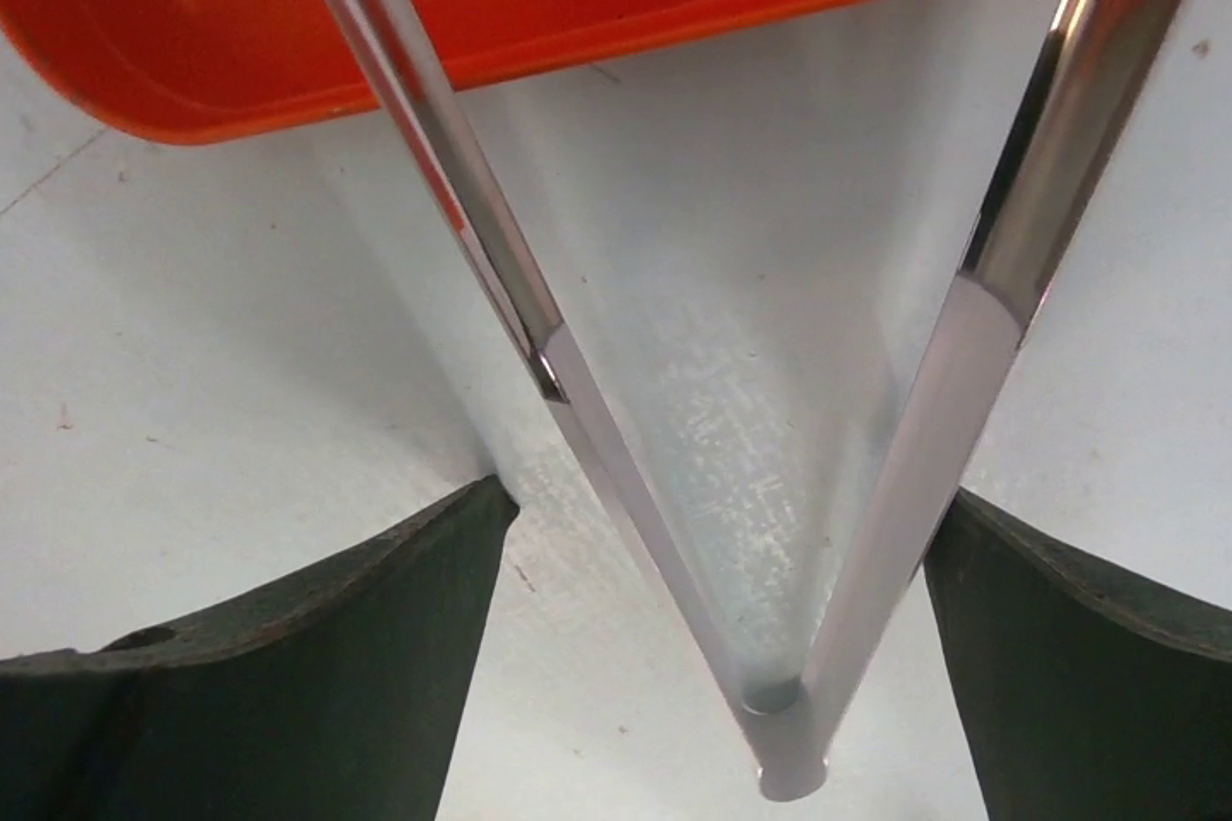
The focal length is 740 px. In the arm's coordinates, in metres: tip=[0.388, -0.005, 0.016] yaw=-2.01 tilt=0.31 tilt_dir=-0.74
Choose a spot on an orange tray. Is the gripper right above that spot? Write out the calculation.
Orange tray: at (189, 72)
Spot straight below the gripper: (705, 475)
Gap right in the image: about -0.070 m
Gap up in the image: about 0.081 m
Image right, in the arm's axes = (cos(yaw), sin(yaw)) = (cos(-2.01), sin(-2.01)) = (-0.425, -0.905)
Image up, in the arm's axes = (-sin(yaw), cos(yaw)) = (0.905, -0.425)
Move = gap right * image right + gap up * image up = -0.070 * (-0.425, -0.905) + 0.081 * (0.905, -0.425) = (0.103, 0.029) m
New position = tip + move = (0.388, -0.005) + (0.103, 0.029) = (0.491, 0.024) m
Length of the move = sqrt(0.103^2 + 0.029^2) = 0.107 m
Lined up (within 0.02 m)? 0.107 >= 0.02, so no
